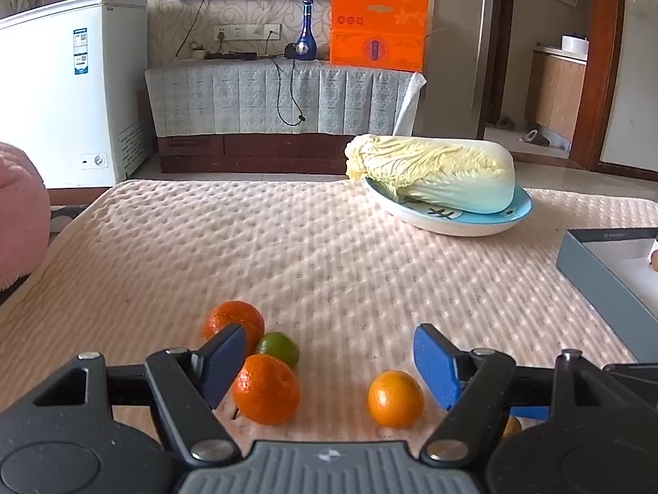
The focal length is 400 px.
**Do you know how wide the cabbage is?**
0.07 m

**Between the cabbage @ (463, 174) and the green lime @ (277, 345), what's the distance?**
0.29 m

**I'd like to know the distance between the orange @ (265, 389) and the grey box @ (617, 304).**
0.29 m

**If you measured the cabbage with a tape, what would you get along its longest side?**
0.20 m

